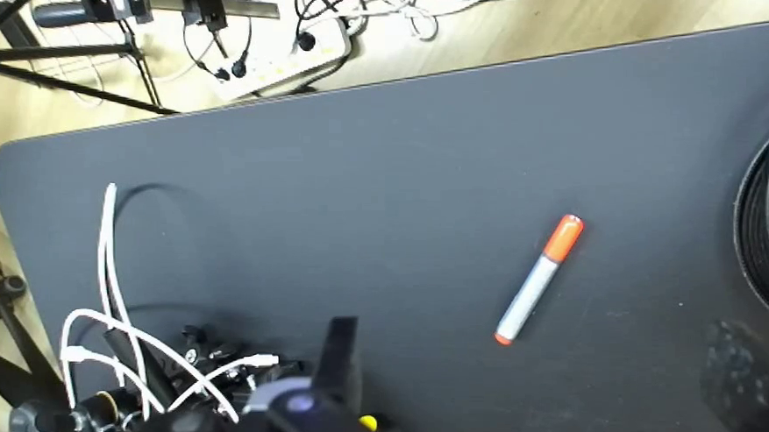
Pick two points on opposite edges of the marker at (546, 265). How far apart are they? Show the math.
Actual size: about 13.2 cm
Opposite edges: (498, 342), (577, 216)
Size in pixels = sqrt((577 - 498)^2 + (342 - 216)^2) = 149 px
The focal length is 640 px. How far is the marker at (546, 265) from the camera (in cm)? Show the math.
Depth = focal length * actual size / size in pixels = 640 * 13.2 / 149 = 56.7 cm
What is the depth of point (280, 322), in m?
0.66
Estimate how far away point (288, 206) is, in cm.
60.3
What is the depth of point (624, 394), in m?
0.57
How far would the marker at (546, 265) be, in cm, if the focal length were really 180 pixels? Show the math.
Depth = focal length * actual size / size in pixels = 180 * 13.2 / 149 = 15.9 cm
